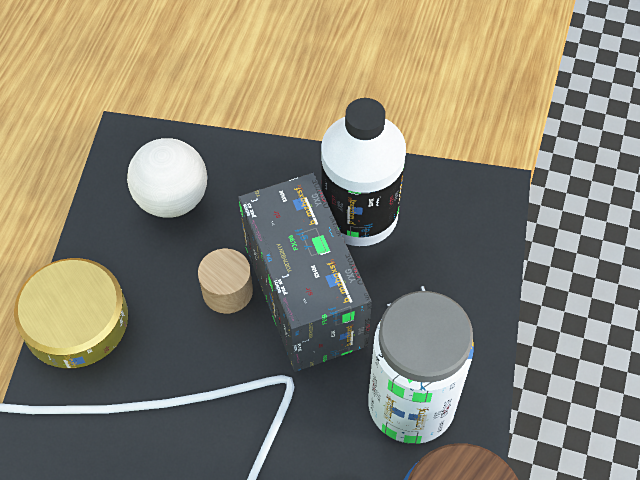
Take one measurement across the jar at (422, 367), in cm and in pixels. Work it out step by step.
Physical size ≈ 6.4 cm
Edge pixels: (372, 360), (466, 374)
Size in the image = √((466 - 372)² + (374 - 360)²) = 95 px
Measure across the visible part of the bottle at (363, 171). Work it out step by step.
Physical size ≈ 6.3 cm
Edge pixels: (321, 171), (402, 171)
Size in the image = 402 - 321 = 81 px
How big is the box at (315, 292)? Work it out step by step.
Physical size ≈ 14.3 cm
Edge pixels: (273, 185), (340, 355)
Size in the image = √((340 - 273)² + (355 - 185)²) = 183 px
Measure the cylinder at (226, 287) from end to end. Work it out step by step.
Physical size ≈ 5.2 cm
Edge pixels: (220, 249), (230, 312)
Size in the image = √((230 - 220)² + (312 - 249)²) = 64 px
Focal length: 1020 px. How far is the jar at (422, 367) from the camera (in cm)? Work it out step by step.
Depth = focal length × physical size / size in the image = 1020 × 6.4 / 95 = 68.7 cm
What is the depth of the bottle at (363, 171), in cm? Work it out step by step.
Depth = focal length × physical size / size in the image = 1020 × 6.3 / 81 = 79.3 cm
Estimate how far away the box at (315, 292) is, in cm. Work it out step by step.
Depth = focal length × physical size / size in the image = 1020 × 14.3 / 183 = 79.7 cm
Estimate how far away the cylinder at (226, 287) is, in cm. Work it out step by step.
Depth = focal length × physical size / size in the image = 1020 × 5.2 / 64 = 82.9 cm
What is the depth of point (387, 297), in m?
0.838
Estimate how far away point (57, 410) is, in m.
0.784
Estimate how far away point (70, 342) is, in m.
0.781
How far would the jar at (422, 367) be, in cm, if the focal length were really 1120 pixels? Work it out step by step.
Depth = focal length × physical size / size in the image = 1120 × 6.4 / 95 = 75.5 cm
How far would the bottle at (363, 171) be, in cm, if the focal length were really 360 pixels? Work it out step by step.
Depth = focal length × physical size / size in the image = 360 × 6.3 / 81 = 28.0 cm
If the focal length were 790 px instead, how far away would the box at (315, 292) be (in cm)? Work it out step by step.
Depth = focal length × physical size / size in the image = 790 × 14.3 / 183 = 61.7 cm
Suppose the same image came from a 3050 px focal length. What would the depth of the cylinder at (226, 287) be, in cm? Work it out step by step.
Depth = focal length × physical size / size in the image = 3050 × 5.2 / 64 = 247.8 cm
